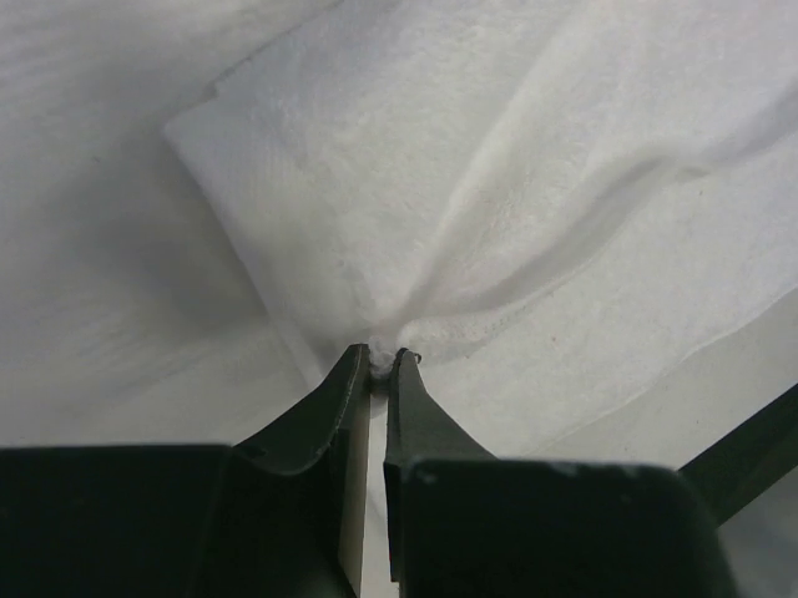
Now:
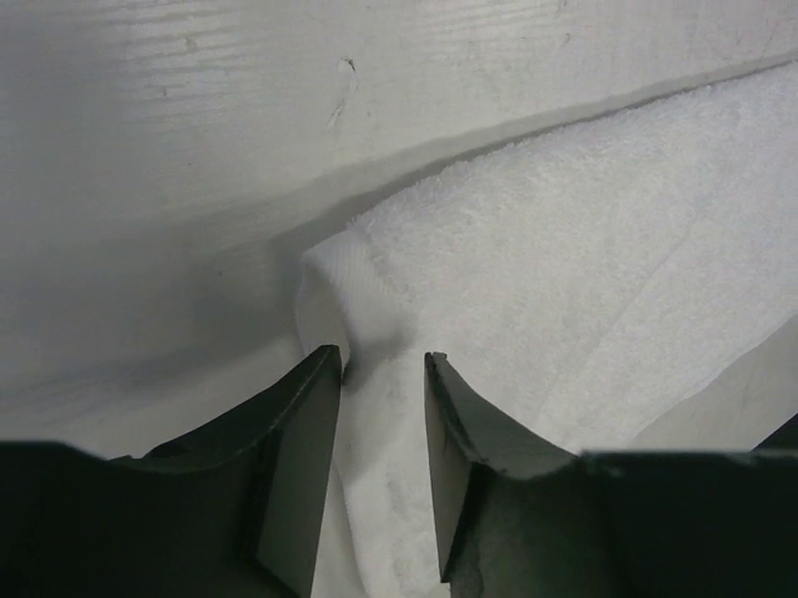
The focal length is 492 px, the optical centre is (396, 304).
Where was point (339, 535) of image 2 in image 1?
hidden
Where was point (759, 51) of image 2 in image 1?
out of view
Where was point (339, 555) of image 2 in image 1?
hidden
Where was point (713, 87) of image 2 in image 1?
out of view
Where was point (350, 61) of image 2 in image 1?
out of view
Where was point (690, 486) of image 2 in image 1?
on the gripper
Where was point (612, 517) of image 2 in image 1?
on the gripper
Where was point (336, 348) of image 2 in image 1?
on the gripper
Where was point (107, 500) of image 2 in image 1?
on the gripper
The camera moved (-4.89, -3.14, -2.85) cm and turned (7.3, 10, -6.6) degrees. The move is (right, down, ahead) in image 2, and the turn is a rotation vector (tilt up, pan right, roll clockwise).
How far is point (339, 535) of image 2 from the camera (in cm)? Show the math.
Match in image 1: hidden, so can't triangulate
Estimated depth ~ 21.3 cm
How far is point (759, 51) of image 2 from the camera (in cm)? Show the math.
Match in image 1: out of view, so can't triangulate
Estimated depth ~ 24.4 cm
